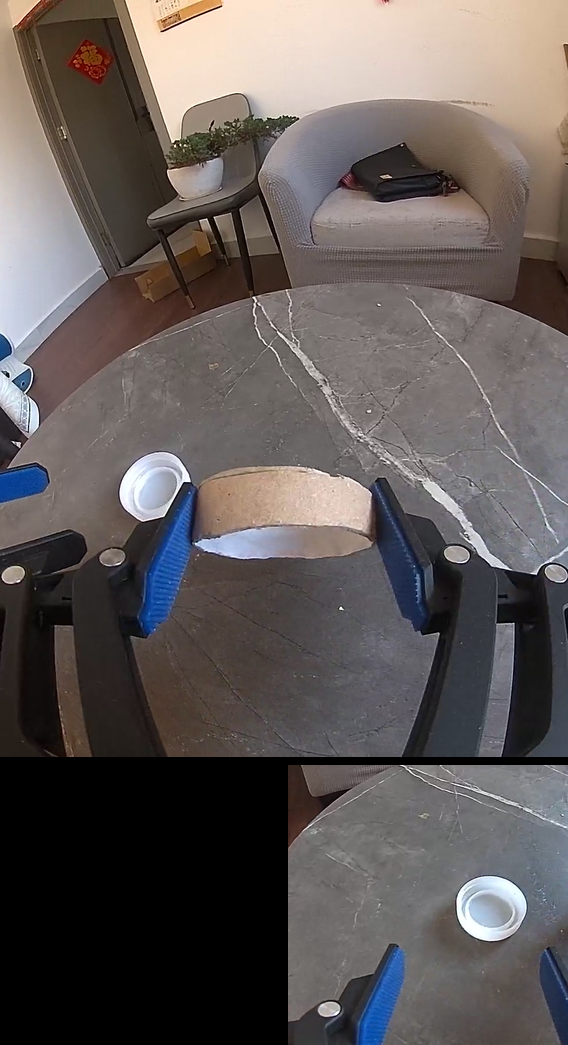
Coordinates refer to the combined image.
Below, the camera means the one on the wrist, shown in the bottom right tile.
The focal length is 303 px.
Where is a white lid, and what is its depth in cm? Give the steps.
Pixel: (492, 909)
Opposite edges: (455, 908), (526, 908)
Size in pixels = 526 - 455 = 71 px
True size ~ 4.1 cm
Depth = focal length * true size / size in pixels = 303 * 4.1 / 71 = 17.5 cm
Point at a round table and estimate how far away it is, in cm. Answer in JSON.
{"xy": [375, 863], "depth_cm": 20.1}
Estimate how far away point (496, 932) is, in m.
0.167
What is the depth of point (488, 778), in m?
0.278
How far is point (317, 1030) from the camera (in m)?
0.064
